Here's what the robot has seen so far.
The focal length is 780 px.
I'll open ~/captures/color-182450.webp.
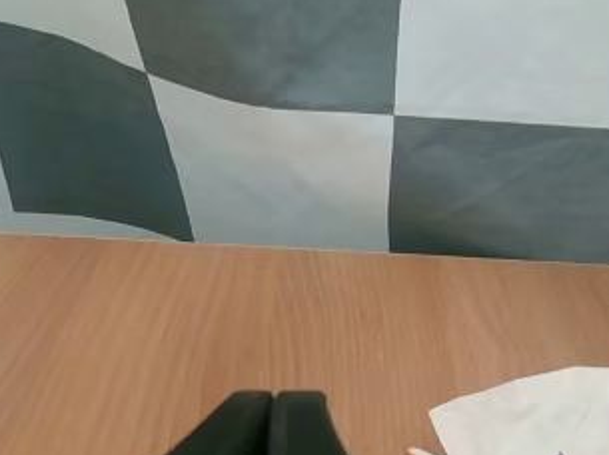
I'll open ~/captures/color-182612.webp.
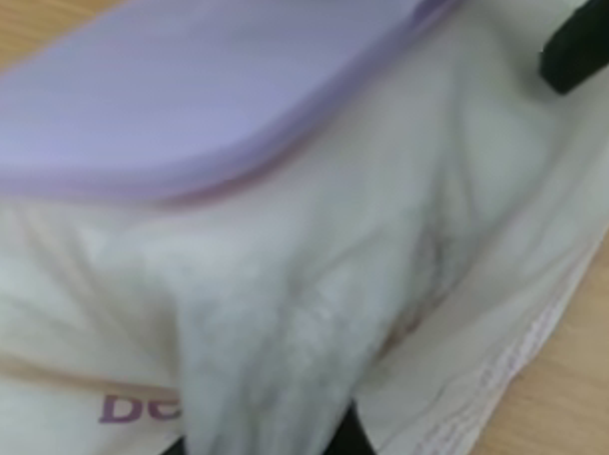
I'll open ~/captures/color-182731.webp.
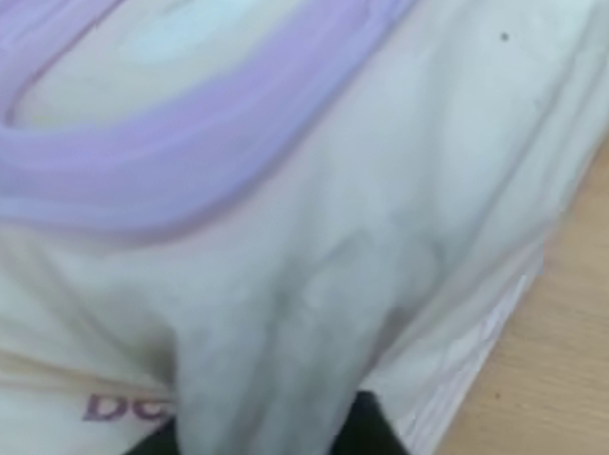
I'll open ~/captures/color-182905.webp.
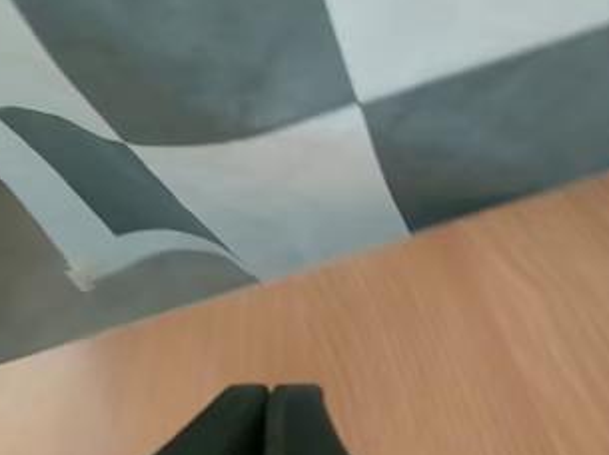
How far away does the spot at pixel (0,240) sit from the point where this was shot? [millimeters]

2409

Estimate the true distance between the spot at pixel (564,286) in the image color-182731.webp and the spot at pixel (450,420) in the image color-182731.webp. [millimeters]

47

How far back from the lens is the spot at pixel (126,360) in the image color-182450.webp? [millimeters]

361

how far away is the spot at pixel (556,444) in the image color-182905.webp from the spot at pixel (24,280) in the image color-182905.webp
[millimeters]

1997

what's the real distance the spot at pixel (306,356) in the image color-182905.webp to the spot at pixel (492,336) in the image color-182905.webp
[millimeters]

91

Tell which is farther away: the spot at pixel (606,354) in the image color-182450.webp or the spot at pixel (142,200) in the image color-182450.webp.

spot at pixel (142,200) in the image color-182450.webp

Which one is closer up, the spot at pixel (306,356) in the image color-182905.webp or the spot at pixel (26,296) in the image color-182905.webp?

spot at pixel (306,356) in the image color-182905.webp

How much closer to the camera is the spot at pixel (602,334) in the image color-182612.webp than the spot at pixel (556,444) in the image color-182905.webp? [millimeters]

73

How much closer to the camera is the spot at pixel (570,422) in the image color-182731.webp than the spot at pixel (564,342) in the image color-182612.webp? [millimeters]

30

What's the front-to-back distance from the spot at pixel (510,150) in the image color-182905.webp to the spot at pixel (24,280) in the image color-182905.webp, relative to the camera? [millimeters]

1661

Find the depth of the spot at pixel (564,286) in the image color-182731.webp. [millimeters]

190

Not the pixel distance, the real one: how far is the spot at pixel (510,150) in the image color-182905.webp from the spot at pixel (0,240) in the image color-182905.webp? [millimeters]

2227

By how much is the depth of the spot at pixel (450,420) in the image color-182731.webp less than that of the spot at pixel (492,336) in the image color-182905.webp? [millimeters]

171

